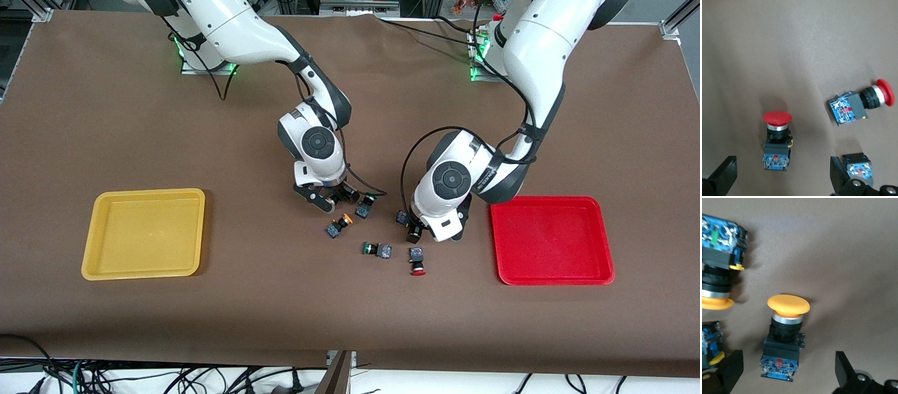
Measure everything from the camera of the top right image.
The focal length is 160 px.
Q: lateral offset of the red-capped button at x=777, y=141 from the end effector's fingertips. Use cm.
Left by 1.2 cm
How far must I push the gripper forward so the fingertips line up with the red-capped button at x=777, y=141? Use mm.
Approx. 50 mm
